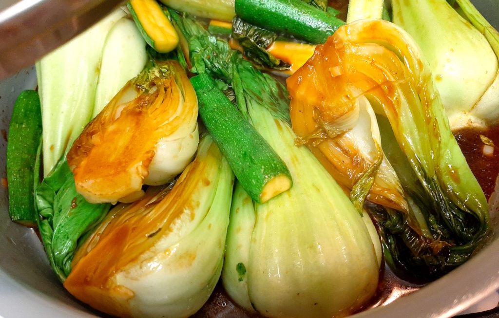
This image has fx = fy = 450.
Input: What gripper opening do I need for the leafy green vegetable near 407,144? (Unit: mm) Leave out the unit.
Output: 60
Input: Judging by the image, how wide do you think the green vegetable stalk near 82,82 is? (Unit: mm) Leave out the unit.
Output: 41
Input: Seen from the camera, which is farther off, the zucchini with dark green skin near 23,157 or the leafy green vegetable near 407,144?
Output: zucchini with dark green skin
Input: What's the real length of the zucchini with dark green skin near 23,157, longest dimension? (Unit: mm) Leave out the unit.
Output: 73
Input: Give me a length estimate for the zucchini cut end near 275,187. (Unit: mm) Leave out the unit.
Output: 17
